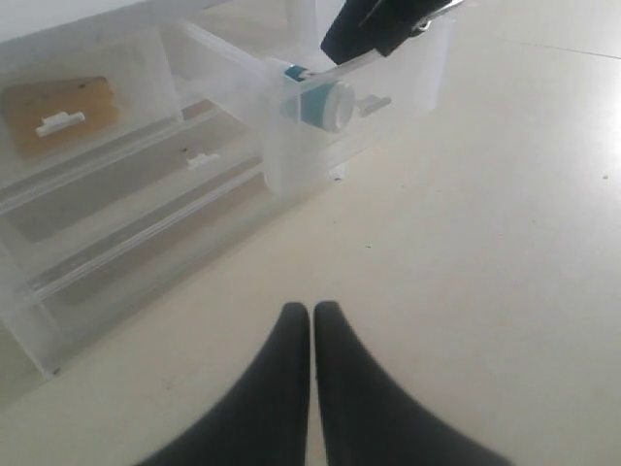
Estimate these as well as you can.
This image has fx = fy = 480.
### What's the z-distance of pixel column 604, row 164 from the camera? Roughly is fine.
515 millimetres

### Tell me how far it is between pixel column 463, row 340 and pixel column 509, row 196. Roughly is fine.
194 millimetres

### Would pixel column 509, row 109 be farther from the viewpoint than pixel column 509, row 196? Reply YES or NO.
YES

